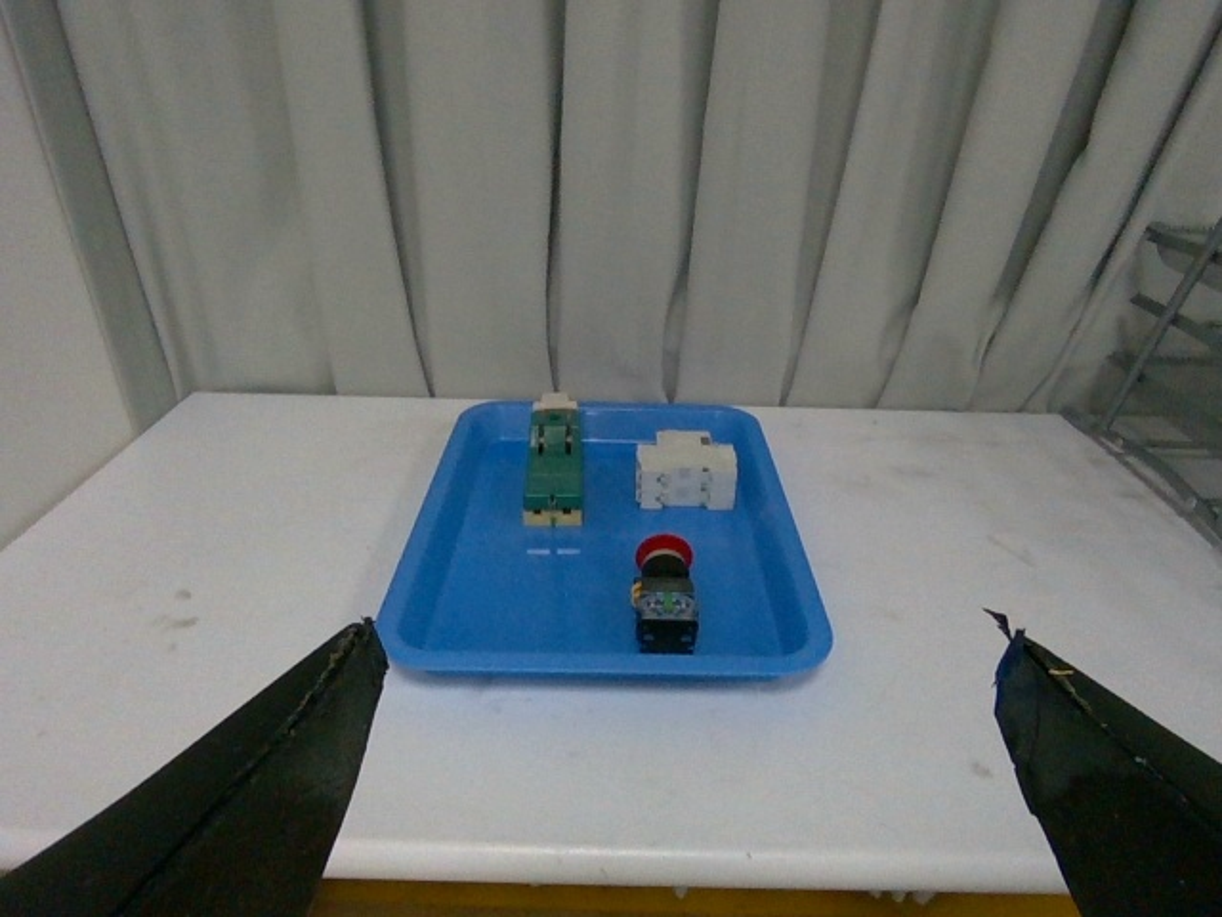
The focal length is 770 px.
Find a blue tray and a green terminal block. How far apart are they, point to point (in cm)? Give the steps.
Blue tray: at (493, 593), depth ~ 50.3 cm
Green terminal block: at (554, 497), depth ~ 55.6 cm
Difference in the image plane ~ 7.1 cm
Depth difference = 55.6 - 50.3 = 5.3 cm
Straight-line distance = sqrt(difference in the image plane**2 + depth difference**2) = sqrt(7.1**2 + 5.3**2) = 8.9 cm
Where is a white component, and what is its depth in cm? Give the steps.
Location: (684, 469)
Edge pixels: (636, 469), (736, 469)
Size in the image = 736 - 636 = 100 px
Physical size ~ 7.5 cm
Distance = focal length * physical size / size in the image = 770 * 7.5 / 100 = 57.8 cm
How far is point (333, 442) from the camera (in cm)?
68.1
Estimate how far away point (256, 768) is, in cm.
7.2
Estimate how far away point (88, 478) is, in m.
0.627
